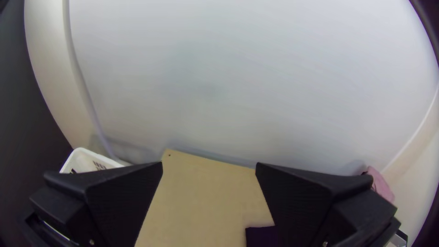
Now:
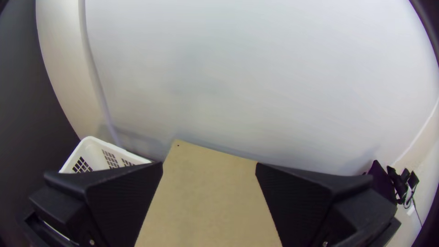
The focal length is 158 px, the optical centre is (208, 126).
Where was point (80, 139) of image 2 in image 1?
[72, 149]
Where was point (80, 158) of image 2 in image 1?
[72, 170]
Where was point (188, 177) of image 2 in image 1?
[181, 188]
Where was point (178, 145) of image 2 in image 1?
[169, 155]
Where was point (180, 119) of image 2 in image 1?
[171, 127]
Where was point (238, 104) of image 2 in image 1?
[231, 110]
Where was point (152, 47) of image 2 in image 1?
[138, 53]
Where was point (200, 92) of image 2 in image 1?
[191, 99]
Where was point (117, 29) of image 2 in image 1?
[101, 36]
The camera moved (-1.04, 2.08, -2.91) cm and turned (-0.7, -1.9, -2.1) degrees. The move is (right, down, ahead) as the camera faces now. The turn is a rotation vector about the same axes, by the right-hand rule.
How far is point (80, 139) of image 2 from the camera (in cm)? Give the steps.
Same point in image 1: (72, 149)
Lens distortion: too large to triangulate
Depth by eye ≈ 104.6 cm
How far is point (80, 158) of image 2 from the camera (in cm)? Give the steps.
Same point in image 1: (72, 170)
Lens distortion: too large to triangulate
Depth by eye ≈ 54.0 cm
